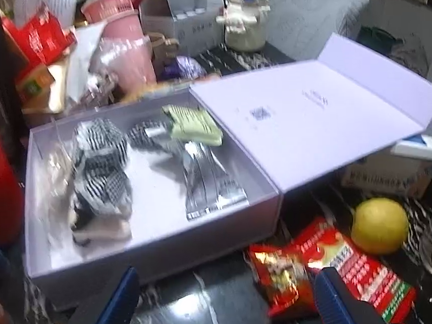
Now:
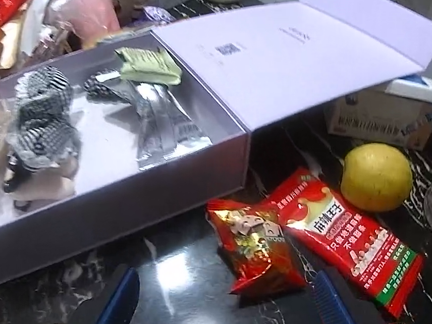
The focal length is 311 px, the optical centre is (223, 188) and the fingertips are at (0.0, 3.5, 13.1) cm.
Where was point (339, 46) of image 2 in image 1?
[353, 110]
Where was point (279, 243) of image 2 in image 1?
[304, 279]
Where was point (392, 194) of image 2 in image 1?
[392, 240]
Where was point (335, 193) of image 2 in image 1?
[346, 238]
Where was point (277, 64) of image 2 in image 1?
[302, 130]
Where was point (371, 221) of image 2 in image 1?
[374, 261]
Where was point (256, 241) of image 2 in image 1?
[287, 278]
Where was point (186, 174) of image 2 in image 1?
[229, 225]
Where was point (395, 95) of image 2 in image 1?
[398, 155]
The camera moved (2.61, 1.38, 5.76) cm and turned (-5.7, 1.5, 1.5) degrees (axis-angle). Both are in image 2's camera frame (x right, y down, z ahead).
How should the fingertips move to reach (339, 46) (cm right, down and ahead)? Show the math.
Same point in image 1: (353, 110)
Lens distortion: too large to triangulate
Estimated depth ≈ 28.4 cm
Right of the camera ≈ 12.2 cm
Down from the camera ≈ -14.8 cm
Offset = (right, down, depth) − fingertips = (12.2, -14.8, 28.4) − (0.0, 3.5, 13.1) = (12.2, -18.3, 15.3) cm
Between the fingers? no
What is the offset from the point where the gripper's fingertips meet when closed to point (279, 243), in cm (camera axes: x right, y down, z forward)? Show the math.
Same point in image 1: (304, 279)
Lens distortion: too large to triangulate
Estimated depth ≈ 18.7 cm
Right of the camera = (x − centre x) × depth / focal length = (279 − 223) × 18.7 / 311 = 3.4 cm
Down from the camera = (y − centre y) × depth / focal length = (243 − 188) × 18.7 / 311 = 3.3 cm
Offset = (right, down, depth) − fingertips = (3.4, 3.3, 18.7) − (0.0, 3.5, 13.1) = (3.4, -0.2, 5.6) cm
Between the fingers? no
